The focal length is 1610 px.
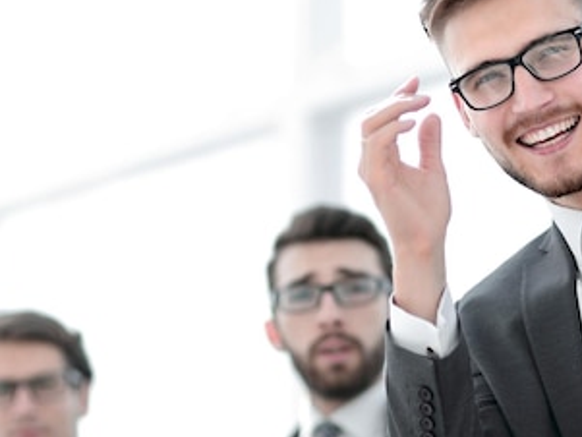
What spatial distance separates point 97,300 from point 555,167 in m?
4.49

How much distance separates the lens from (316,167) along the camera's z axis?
561 cm

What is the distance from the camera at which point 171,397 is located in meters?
6.18

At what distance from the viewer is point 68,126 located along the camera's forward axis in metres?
6.96

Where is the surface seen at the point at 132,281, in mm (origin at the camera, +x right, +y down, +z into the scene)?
(-637, 253, 6488)

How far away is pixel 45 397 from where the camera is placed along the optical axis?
14.8 feet

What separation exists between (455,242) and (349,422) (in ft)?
4.90

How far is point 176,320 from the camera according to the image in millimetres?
6242

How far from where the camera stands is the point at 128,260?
652cm

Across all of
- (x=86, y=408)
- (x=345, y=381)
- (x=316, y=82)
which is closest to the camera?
(x=345, y=381)

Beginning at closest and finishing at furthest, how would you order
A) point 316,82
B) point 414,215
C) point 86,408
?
1. point 414,215
2. point 86,408
3. point 316,82

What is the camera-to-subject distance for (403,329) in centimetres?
221

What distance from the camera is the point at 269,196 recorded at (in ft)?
19.5

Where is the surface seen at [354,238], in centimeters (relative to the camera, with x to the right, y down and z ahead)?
(15, 5, 385)

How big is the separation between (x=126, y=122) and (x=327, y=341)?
3.02 meters

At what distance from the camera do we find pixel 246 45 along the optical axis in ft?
20.1

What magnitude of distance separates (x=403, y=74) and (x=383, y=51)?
14 cm

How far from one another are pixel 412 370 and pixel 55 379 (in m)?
2.50

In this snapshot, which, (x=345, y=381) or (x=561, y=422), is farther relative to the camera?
(x=345, y=381)

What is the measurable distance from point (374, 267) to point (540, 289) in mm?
1457

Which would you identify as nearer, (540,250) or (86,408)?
(540,250)

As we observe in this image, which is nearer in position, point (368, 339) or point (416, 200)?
point (416, 200)

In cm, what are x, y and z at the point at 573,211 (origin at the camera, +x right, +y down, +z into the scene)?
(42, -1, 240)
